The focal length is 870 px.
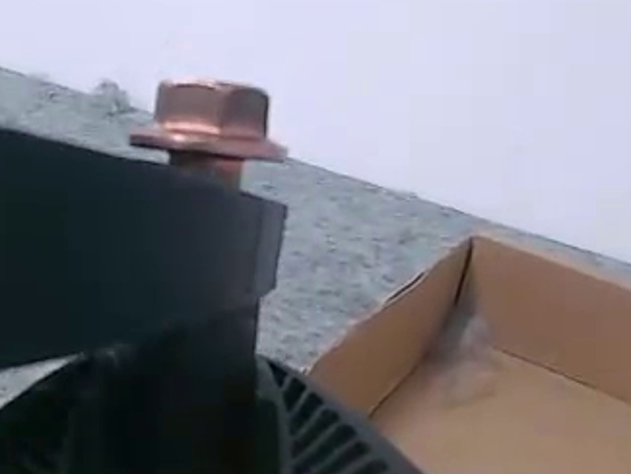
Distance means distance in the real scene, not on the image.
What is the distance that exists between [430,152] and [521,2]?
0.295 feet

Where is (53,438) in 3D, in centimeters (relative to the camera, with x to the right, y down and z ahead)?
(-3.0, 2.3, 9.9)

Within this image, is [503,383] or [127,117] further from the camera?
[127,117]

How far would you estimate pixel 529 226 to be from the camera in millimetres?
463

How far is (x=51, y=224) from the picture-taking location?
0.07 m

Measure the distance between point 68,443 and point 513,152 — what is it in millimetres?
385

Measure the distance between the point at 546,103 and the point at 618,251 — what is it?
8.1 centimetres

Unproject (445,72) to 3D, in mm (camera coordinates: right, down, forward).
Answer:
(68, -86, 459)

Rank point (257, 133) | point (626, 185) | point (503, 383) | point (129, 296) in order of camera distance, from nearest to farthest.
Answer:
point (129, 296) < point (257, 133) < point (503, 383) < point (626, 185)

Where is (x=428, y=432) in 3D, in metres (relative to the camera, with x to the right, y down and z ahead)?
(0.035, 0.060, 0.280)

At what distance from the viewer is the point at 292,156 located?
20.21 inches

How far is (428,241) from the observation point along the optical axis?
0.43 meters

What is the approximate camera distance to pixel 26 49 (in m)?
0.58

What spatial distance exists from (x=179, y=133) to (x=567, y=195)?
370 mm

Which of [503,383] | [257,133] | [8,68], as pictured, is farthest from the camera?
[8,68]

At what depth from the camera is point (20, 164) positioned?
2.85 inches

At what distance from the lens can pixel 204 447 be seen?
0.384 ft

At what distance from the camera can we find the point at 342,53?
48.1 cm

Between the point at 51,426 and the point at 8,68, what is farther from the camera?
the point at 8,68

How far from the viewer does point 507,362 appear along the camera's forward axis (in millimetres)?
318

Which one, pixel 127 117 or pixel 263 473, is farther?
pixel 127 117

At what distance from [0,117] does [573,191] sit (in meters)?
0.32

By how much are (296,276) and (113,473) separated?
0.820 ft
